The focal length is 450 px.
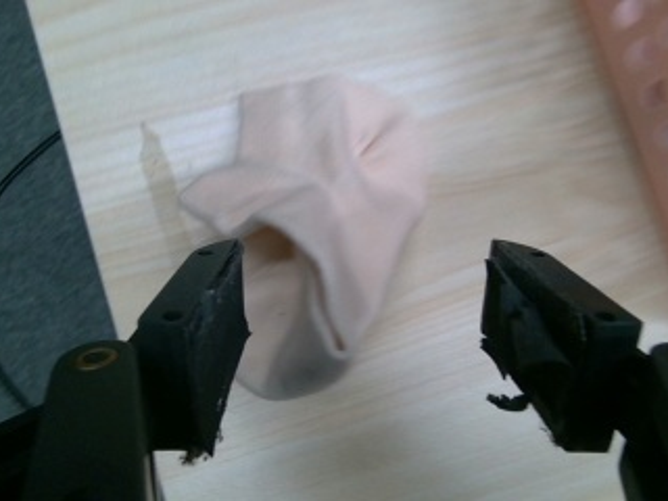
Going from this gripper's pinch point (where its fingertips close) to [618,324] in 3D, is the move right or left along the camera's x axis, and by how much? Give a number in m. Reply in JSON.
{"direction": "right", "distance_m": 0.035}

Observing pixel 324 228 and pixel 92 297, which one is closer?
pixel 324 228

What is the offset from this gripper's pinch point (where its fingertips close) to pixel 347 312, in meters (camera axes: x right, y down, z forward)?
(-0.004, 0.014, 0.039)

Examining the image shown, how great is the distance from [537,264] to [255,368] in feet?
0.336

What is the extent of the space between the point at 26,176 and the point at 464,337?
85.6 cm

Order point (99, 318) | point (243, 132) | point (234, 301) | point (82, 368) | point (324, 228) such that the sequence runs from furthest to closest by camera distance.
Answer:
point (99, 318), point (243, 132), point (324, 228), point (234, 301), point (82, 368)

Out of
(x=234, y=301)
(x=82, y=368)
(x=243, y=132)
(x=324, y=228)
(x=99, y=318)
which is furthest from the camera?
(x=99, y=318)

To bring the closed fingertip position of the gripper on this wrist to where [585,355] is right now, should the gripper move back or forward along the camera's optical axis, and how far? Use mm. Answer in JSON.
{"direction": "back", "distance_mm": 41}

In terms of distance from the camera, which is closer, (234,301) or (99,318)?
(234,301)

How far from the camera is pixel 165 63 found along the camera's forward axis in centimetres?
17.1

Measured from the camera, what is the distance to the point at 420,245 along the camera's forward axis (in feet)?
0.566

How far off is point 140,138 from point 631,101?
0.184 meters

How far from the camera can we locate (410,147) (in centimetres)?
17.4

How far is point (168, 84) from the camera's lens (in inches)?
6.71

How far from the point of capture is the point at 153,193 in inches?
6.63

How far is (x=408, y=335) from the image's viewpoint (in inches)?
6.71

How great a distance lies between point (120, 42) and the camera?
0.559ft

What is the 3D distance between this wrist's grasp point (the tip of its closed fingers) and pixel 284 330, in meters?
0.056

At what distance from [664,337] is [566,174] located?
73 millimetres

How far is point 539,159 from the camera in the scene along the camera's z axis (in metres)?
0.176

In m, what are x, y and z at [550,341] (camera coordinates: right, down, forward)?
(0.038, 0.016, 0.081)

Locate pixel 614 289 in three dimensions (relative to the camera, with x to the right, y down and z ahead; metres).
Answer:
(0.108, 0.015, 0.175)

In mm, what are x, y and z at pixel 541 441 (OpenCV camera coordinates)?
(78, 72, 171)

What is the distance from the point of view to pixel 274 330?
0.520 feet

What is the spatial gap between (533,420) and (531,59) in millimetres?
140

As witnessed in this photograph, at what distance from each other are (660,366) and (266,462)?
13.7cm

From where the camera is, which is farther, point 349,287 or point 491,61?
point 491,61
